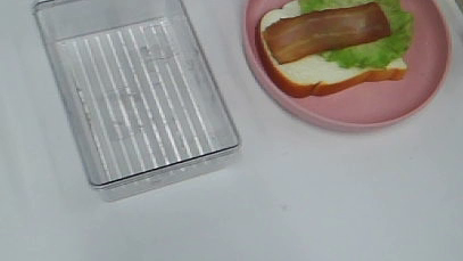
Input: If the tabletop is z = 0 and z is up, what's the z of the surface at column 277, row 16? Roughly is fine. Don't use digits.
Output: Twenty-eight millimetres.
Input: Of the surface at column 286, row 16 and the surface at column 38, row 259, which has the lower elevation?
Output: The surface at column 38, row 259.
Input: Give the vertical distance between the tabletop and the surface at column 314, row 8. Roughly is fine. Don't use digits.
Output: Thirty-three millimetres.
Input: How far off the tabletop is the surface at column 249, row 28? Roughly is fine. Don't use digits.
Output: Sixteen millimetres.
